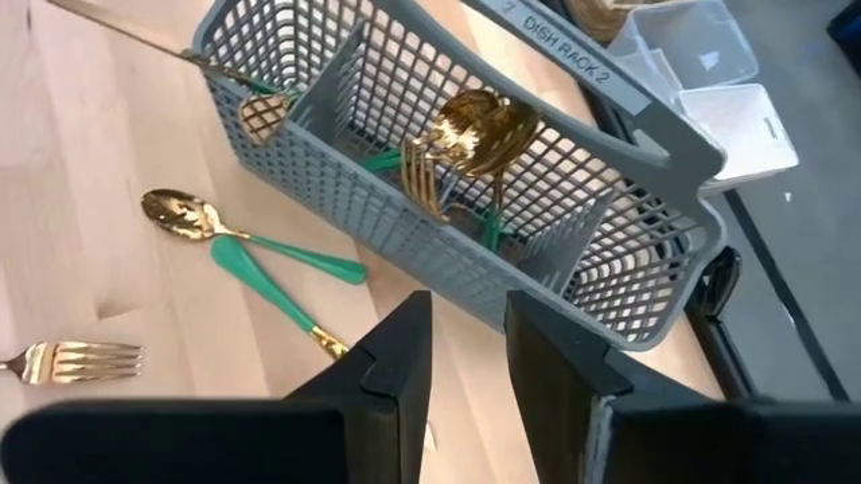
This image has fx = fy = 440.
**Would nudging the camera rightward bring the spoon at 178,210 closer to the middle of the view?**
no

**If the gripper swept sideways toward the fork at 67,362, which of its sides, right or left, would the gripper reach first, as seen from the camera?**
right

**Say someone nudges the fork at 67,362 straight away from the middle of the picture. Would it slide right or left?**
left

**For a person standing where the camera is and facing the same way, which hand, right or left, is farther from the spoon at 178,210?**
right

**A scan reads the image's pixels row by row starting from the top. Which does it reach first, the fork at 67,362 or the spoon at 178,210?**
the spoon

